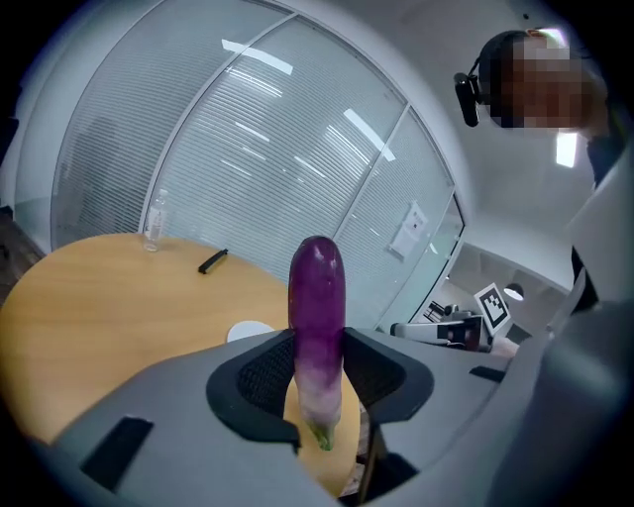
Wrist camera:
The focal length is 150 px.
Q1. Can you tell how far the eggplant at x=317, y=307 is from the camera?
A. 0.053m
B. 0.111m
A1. B

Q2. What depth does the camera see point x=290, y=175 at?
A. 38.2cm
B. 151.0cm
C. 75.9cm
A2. C

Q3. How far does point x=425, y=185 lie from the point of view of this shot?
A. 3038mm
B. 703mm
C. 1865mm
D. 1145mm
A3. D

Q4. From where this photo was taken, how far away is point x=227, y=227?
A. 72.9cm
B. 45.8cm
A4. A

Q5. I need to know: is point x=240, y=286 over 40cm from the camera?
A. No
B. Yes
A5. B

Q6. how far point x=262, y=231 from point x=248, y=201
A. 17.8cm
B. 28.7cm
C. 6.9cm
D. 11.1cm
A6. A

